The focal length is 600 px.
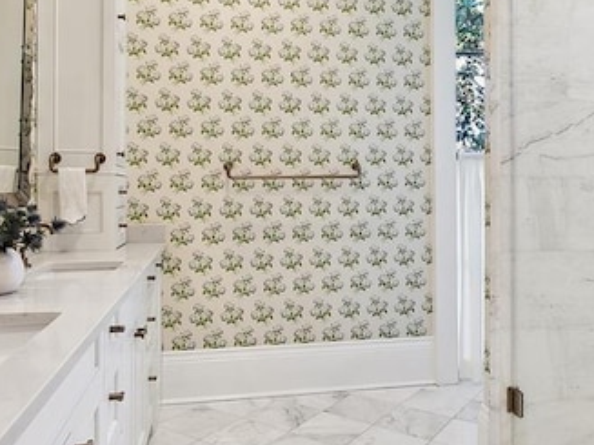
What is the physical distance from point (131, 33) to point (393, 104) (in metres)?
1.43

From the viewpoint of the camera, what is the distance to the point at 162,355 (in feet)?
10.2

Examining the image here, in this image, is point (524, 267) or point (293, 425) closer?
point (524, 267)

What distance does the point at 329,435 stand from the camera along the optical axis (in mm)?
2690

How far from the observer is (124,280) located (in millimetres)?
1789

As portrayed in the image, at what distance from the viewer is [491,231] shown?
2275 millimetres

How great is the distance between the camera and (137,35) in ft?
9.99

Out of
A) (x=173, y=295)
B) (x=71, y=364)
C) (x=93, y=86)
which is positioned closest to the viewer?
(x=71, y=364)

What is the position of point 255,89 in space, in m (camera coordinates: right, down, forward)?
(-0.22, -0.71, 3.16)

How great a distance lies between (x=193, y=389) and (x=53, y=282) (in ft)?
4.86

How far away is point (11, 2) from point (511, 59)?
189 cm

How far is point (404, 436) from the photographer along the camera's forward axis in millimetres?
2664

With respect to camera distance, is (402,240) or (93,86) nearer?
(93,86)

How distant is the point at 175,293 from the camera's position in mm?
3148

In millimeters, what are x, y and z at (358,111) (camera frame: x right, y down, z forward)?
(342, -612, 3259)

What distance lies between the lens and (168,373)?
10.3 feet

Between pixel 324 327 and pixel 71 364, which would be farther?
pixel 324 327

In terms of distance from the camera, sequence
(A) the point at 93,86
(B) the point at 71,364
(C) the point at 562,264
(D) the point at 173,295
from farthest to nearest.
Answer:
(D) the point at 173,295 > (A) the point at 93,86 > (C) the point at 562,264 > (B) the point at 71,364

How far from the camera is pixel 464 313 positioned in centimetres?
342

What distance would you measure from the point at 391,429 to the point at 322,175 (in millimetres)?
1320

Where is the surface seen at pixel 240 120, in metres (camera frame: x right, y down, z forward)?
(-0.29, -0.54, 3.15)

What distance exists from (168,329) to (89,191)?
0.88 metres

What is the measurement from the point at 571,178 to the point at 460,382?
1.61 m
